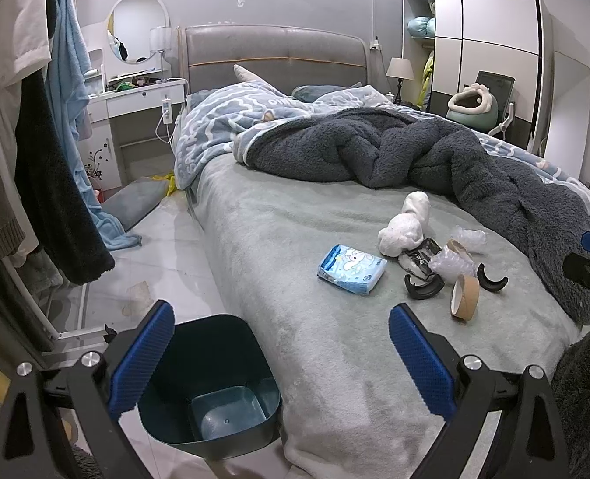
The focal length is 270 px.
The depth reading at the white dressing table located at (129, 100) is 116.5 centimeters.
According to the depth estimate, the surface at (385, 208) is 47.9 centimeters from the camera.
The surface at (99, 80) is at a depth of 115.3 centimeters.
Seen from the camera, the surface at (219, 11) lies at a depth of 131.2 centimeters.
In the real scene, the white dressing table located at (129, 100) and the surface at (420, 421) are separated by 171.8 centimeters, point to point.
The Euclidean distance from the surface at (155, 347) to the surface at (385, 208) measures 46.2 centimeters.
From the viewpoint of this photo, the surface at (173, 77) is 138.9 centimeters away.
